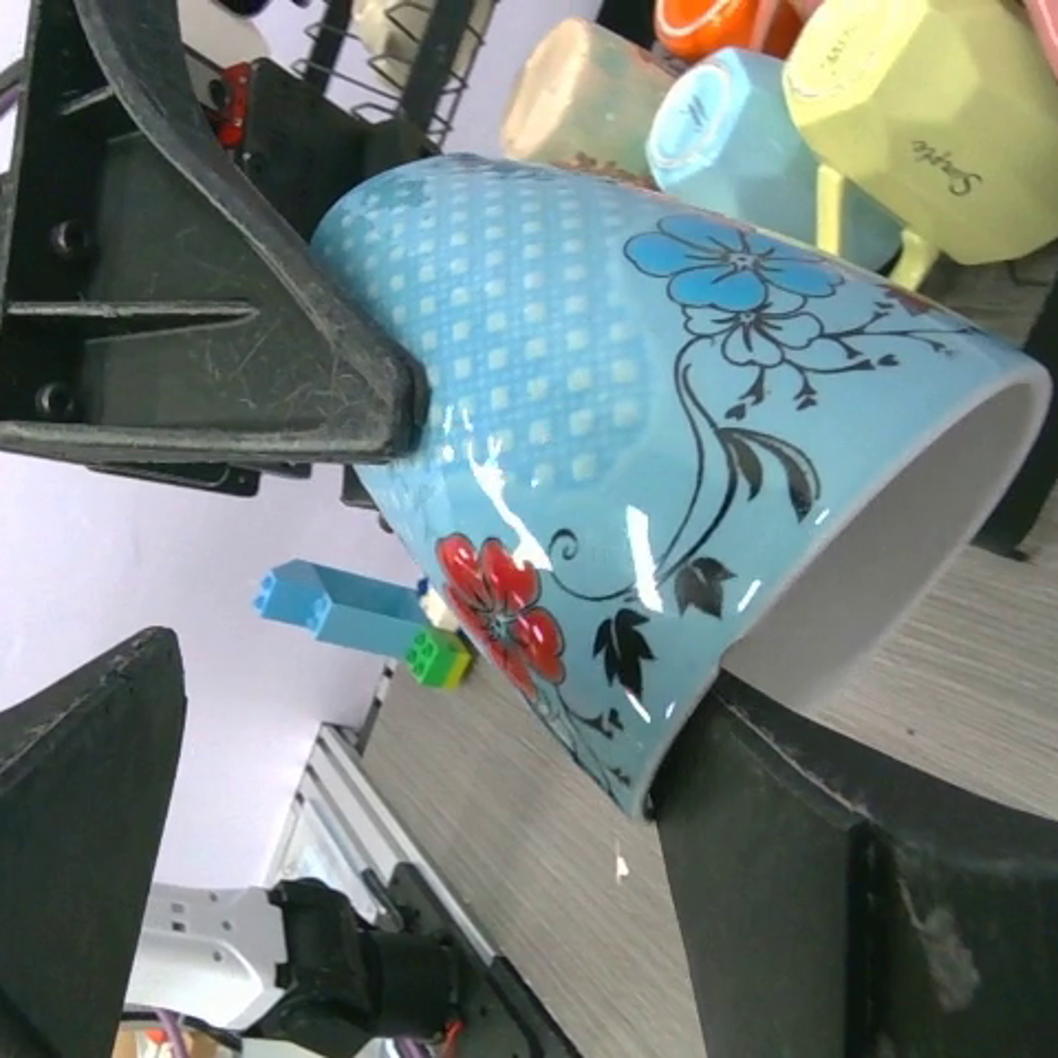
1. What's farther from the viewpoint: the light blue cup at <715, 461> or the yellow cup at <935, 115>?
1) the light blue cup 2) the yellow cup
2
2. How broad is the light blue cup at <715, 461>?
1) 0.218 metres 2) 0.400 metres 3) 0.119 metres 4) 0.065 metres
4
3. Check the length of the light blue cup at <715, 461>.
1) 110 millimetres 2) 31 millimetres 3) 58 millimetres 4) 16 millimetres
1
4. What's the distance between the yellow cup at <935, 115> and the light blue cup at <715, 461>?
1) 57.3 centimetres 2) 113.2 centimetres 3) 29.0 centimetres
3
